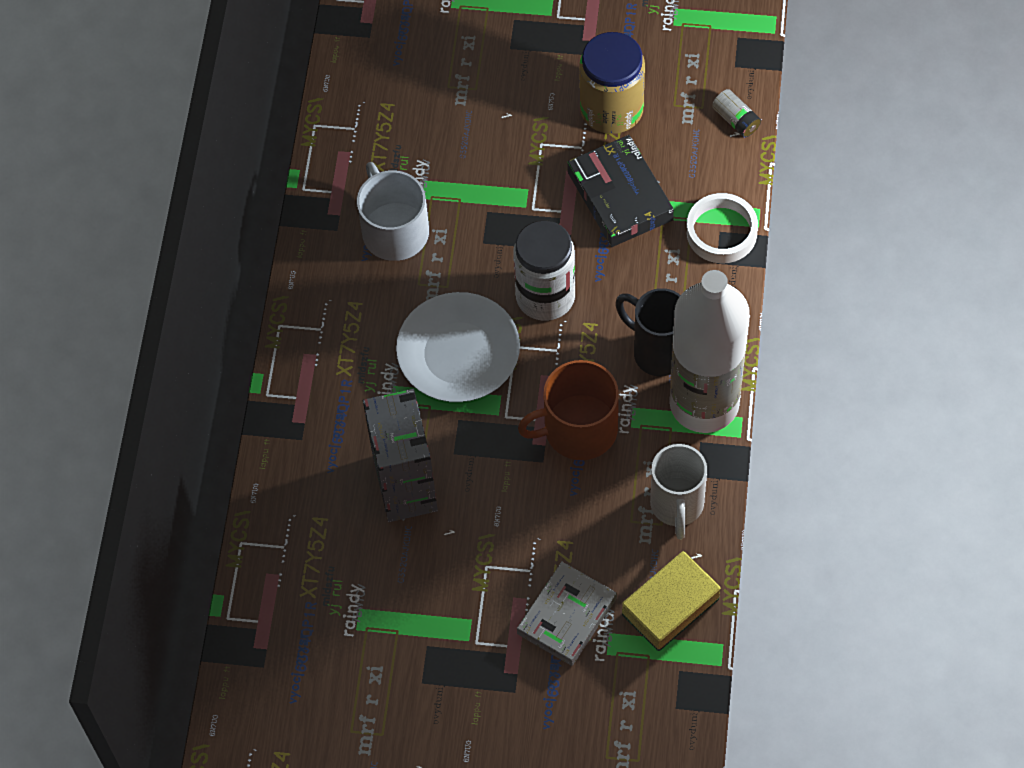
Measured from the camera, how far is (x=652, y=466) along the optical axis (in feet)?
10.206

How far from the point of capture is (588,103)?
3.389 metres

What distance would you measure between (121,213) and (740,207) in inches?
50.20

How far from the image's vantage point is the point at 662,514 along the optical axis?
3162 millimetres

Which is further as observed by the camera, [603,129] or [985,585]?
[985,585]

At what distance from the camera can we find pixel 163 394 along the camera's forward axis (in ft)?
9.750

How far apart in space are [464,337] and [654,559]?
1.271 ft

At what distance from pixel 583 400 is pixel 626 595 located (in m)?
0.268

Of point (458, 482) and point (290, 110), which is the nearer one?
point (458, 482)

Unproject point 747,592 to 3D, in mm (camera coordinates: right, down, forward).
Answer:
(355, 314, 3895)

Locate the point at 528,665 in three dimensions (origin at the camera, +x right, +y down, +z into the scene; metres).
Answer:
(0.020, 0.338, 3.102)

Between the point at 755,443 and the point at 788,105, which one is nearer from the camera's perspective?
the point at 755,443

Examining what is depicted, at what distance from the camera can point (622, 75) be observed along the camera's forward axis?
3.327m

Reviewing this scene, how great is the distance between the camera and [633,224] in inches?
131.35

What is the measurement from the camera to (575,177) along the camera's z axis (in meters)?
3.380

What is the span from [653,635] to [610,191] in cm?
61.9

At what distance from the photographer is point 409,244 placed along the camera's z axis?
10.931 ft
